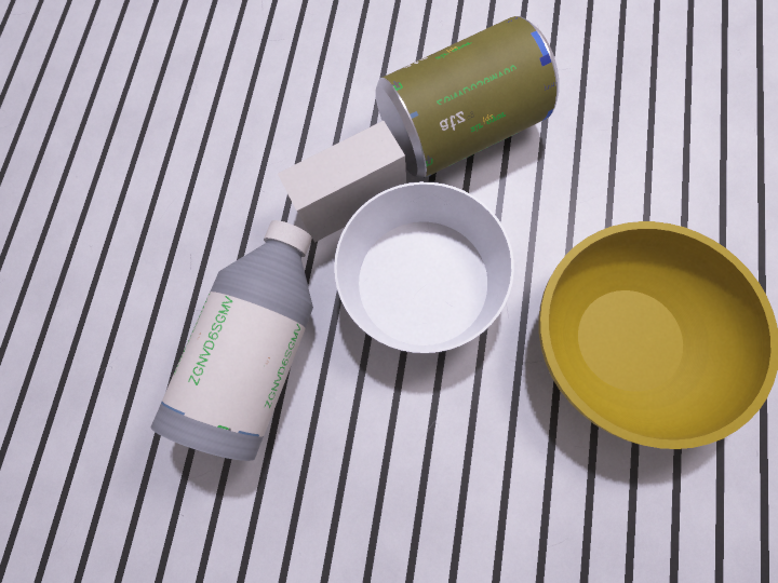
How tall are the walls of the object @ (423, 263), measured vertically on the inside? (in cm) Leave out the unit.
4
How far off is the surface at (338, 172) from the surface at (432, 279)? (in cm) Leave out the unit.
10
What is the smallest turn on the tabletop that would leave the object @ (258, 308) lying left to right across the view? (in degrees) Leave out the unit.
71
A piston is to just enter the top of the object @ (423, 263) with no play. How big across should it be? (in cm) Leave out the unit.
11
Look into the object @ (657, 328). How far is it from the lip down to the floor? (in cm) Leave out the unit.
4
